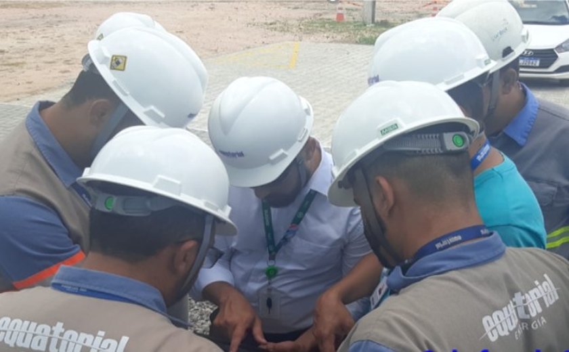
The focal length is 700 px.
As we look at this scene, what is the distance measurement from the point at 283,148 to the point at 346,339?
112 centimetres

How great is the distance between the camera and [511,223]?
7.06 ft

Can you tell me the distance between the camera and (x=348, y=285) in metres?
2.62

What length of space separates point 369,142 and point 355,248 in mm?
907

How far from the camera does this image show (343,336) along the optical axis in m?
2.54

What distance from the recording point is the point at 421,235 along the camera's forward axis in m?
1.80

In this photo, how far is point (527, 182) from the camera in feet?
9.71

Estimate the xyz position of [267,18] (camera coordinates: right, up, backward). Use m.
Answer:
(-0.58, 5.47, -24.28)

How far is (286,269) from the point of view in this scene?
2.79m

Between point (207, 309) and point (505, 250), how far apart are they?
348 centimetres

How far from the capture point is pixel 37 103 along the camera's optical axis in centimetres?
277

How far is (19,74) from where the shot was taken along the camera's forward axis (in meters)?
13.8

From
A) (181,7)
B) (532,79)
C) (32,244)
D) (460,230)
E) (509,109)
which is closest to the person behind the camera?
(460,230)

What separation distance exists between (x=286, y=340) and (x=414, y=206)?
129cm

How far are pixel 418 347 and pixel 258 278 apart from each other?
137 centimetres

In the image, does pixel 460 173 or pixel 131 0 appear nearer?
pixel 460 173

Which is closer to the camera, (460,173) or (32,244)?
(460,173)

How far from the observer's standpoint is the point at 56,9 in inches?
1024

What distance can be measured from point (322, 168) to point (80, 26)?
1990 cm

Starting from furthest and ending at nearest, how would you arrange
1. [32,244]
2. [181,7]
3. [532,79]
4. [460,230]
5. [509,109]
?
[181,7]
[532,79]
[509,109]
[32,244]
[460,230]

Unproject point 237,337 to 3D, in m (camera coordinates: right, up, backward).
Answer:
(-0.17, -0.60, -2.59)

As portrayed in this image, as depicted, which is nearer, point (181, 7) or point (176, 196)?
point (176, 196)

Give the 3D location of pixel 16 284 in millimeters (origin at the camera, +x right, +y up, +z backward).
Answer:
(-911, -370, -2379)
